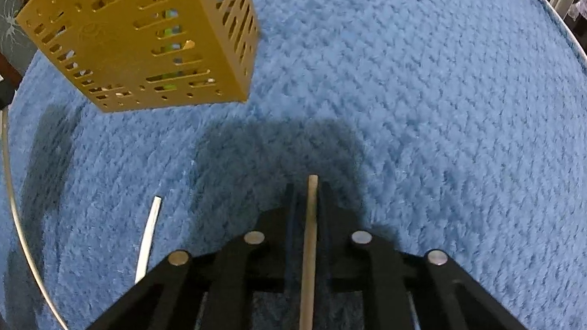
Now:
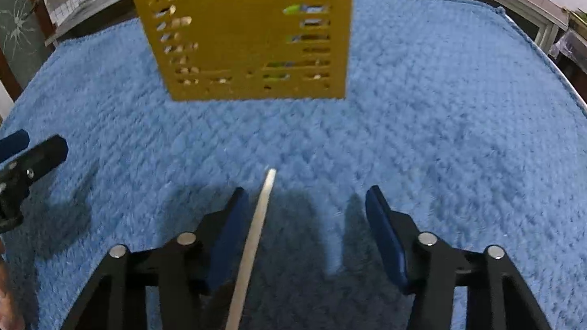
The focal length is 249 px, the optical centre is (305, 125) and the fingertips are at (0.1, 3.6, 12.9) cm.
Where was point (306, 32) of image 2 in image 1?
[168, 42]
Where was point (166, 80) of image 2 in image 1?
[89, 97]
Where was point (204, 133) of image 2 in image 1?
[117, 150]
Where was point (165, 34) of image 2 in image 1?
[67, 64]
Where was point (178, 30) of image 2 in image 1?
[73, 60]
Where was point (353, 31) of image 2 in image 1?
out of view
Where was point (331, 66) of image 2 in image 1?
[212, 72]
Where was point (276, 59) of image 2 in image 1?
[153, 73]
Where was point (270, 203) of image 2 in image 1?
[156, 231]
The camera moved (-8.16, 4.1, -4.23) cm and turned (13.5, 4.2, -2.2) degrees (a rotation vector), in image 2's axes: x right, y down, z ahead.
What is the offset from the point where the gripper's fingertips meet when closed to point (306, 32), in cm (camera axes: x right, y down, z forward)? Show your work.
Match in image 1: (168, 42)
Lens distortion: too large to triangulate
Estimated depth ≈ 15.5 cm
Right of the camera ≈ 0.1 cm
Down from the camera ≈ -6.1 cm
From the fingertips = (right, down, depth) - fingertips = (0.1, -6.1, 15.5) - (0.1, 3.6, 12.9) = (0.0, -9.7, 2.6) cm
Between the fingers? no
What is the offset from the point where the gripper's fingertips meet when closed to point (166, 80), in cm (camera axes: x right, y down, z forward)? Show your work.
Match in image 1: (89, 97)
Lens distortion: too large to triangulate
Estimated depth ≈ 18.2 cm
Right of the camera ≈ -11.6 cm
Down from the camera ≈ -3.7 cm
From the fingertips = (right, down, depth) - fingertips = (-11.6, -3.7, 18.2) - (0.1, 3.6, 12.9) = (-11.7, -7.3, 5.3) cm
Between the fingers? no
